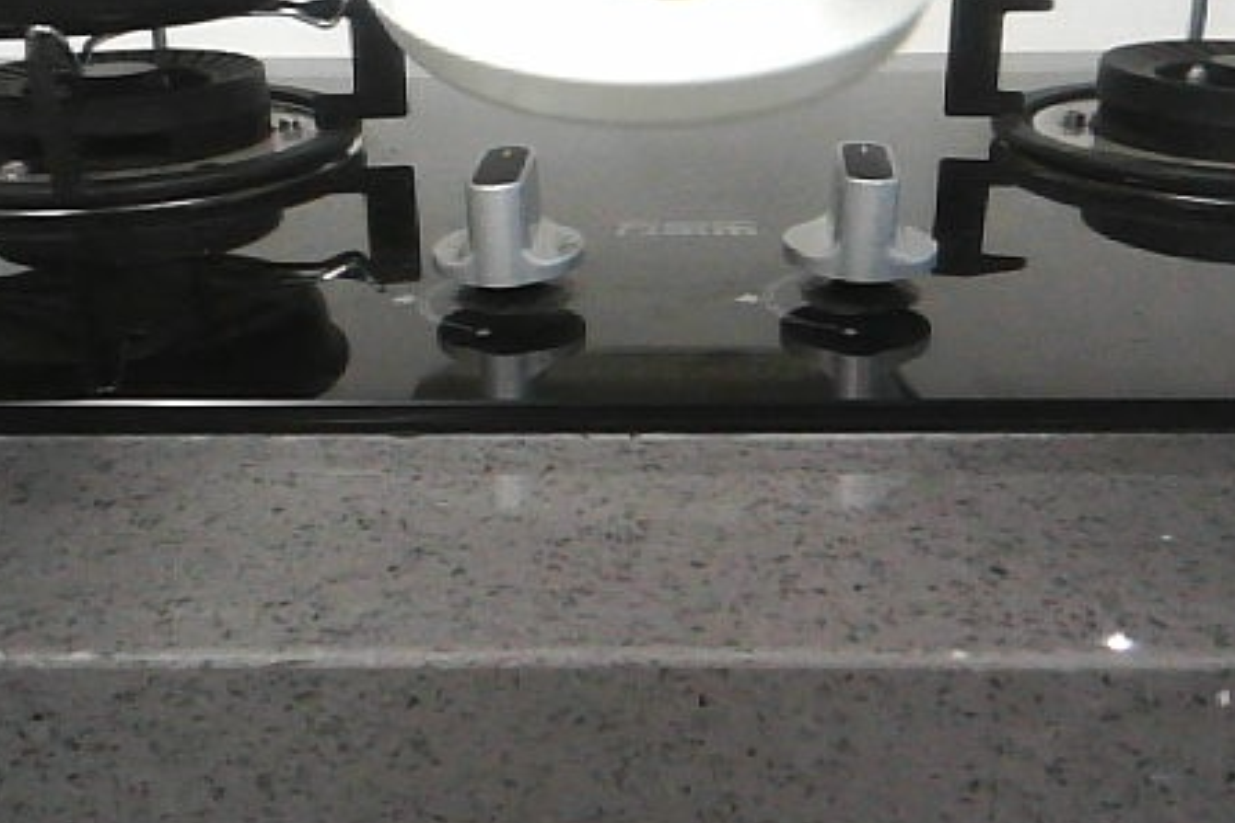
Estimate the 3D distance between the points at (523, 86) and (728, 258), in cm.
47.4
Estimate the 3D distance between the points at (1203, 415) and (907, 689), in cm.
12.1
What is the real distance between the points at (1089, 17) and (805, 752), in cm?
65.0
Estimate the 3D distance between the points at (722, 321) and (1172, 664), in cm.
62.5
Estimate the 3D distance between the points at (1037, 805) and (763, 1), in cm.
26.8
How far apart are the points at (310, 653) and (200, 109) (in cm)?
31.9
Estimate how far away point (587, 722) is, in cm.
23.6
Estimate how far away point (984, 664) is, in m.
0.23
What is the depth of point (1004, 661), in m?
0.23
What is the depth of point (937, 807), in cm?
24.2
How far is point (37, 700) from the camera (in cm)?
23.6
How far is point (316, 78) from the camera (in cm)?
79.4
